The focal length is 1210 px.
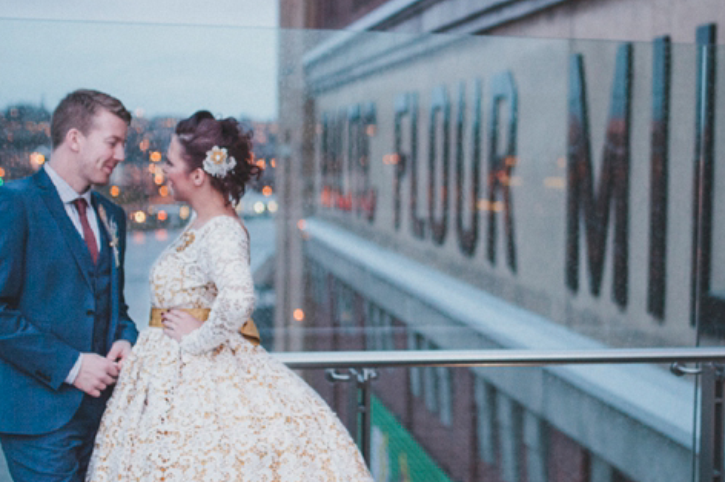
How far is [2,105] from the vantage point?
5.50 meters

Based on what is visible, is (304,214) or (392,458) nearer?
(392,458)

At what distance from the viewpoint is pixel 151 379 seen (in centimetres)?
353

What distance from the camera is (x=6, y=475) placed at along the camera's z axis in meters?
5.70

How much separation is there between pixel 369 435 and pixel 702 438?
48.1 inches

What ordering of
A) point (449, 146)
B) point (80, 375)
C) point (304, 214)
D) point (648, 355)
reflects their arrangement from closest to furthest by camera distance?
point (80, 375)
point (648, 355)
point (304, 214)
point (449, 146)

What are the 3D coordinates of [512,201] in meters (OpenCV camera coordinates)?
(1.04, -0.27, 8.38)

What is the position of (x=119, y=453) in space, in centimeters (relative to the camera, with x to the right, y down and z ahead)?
(-67, 59, 347)

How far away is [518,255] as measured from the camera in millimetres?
8554

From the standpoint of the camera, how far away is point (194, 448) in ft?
11.3

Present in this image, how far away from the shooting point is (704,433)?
4319 mm

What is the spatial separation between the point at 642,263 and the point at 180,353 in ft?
14.8

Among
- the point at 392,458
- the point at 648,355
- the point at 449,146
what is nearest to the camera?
the point at 648,355

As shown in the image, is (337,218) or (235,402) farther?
(337,218)

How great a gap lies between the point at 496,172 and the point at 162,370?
16.8 ft

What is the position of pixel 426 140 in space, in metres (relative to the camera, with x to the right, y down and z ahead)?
(0.43, -0.67, 8.16)

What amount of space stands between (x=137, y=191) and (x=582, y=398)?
2.35 m

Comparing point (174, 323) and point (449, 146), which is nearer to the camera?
point (174, 323)

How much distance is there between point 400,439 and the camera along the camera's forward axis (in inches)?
224

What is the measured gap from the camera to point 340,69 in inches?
263

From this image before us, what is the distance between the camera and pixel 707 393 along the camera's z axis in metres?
4.29

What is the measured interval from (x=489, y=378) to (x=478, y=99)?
96.6 inches

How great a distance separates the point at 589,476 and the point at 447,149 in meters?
2.86
